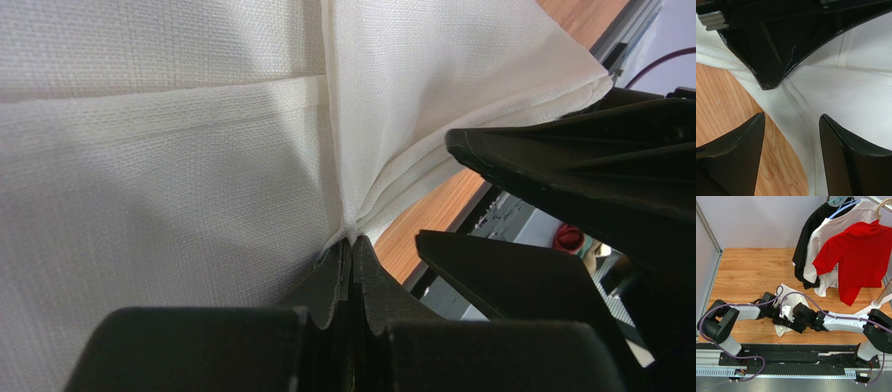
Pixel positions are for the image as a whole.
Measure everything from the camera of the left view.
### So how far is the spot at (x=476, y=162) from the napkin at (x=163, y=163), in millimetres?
92 millimetres

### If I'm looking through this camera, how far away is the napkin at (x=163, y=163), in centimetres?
8.6 centimetres

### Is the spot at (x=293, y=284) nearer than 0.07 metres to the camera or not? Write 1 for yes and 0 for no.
0

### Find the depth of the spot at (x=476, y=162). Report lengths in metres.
0.117 metres

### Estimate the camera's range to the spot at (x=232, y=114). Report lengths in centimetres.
9.5 centimetres

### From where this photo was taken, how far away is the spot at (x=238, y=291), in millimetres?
117 millimetres

